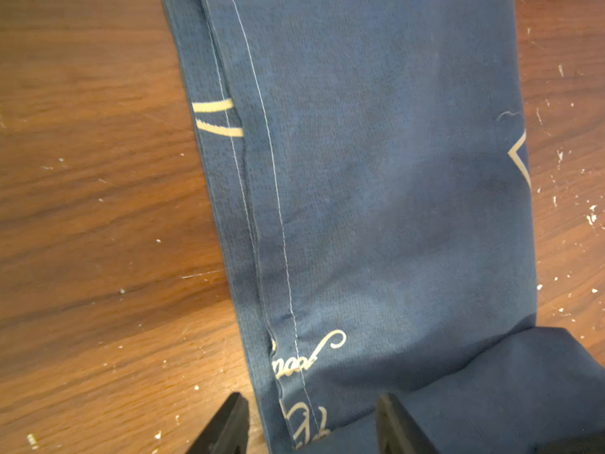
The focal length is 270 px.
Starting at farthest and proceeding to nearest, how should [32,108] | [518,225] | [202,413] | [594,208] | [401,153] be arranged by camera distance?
[594,208] → [518,225] → [401,153] → [202,413] → [32,108]

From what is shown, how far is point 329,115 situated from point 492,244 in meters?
0.155

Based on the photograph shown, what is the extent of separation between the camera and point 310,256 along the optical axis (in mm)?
164

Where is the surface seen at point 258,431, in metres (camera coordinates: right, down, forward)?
(-0.027, 0.116, 0.162)

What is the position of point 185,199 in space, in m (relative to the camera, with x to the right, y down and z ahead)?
(-0.063, -0.014, 0.147)

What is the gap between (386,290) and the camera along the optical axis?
0.174 m

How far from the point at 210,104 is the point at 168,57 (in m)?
0.029

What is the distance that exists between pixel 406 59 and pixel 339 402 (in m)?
0.215

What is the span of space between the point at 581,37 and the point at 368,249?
0.284 m

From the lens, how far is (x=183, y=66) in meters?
0.142

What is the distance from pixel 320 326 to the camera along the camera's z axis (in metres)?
0.166

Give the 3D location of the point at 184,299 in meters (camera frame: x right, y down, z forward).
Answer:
(-0.065, 0.037, 0.149)

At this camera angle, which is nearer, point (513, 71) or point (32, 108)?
point (32, 108)

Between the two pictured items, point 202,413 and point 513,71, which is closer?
point 202,413

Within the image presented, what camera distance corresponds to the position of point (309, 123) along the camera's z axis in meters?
0.159

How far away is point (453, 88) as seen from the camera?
190 millimetres

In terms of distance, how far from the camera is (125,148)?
138mm

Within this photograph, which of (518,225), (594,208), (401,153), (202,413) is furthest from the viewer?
(594,208)

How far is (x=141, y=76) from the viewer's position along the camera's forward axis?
139mm

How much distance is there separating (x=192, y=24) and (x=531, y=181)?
27.0 cm

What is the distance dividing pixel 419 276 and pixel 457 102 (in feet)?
0.395

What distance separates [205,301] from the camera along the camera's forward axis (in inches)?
5.97

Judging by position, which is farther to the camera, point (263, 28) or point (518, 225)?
point (518, 225)
